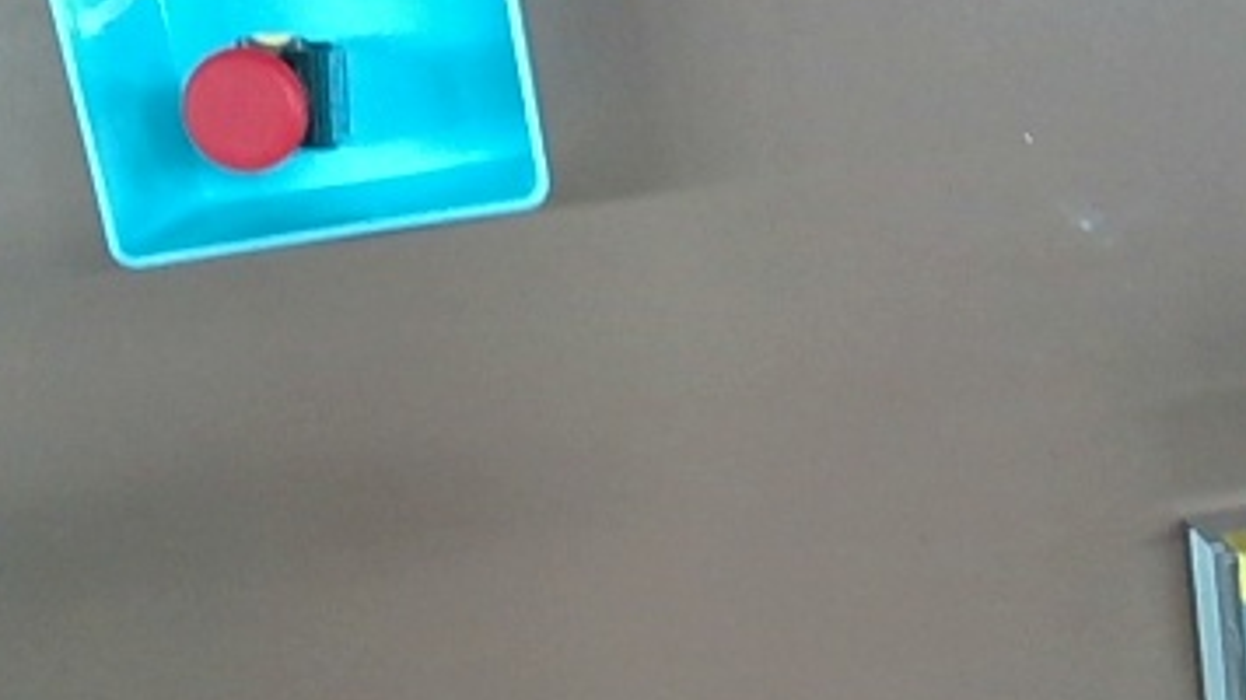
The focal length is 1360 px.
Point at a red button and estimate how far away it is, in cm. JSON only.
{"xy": [246, 110], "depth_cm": 41.4}
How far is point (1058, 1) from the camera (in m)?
0.479
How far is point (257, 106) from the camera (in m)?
0.414
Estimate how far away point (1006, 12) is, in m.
0.480
